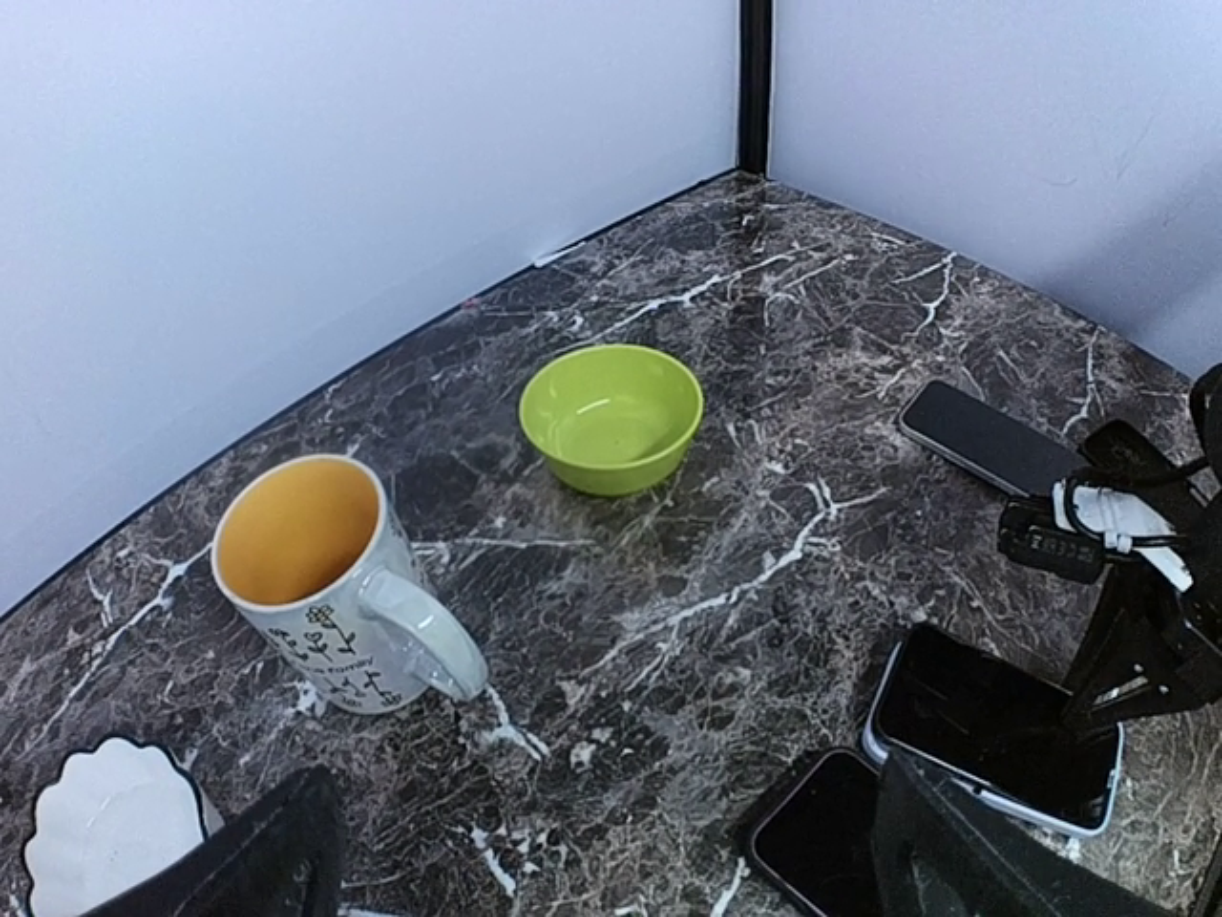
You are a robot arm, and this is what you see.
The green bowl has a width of 0.111 m.
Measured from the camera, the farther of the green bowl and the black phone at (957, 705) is the green bowl.
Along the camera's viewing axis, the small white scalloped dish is 0.268 m out.
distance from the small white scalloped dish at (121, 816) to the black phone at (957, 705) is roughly 0.463 m
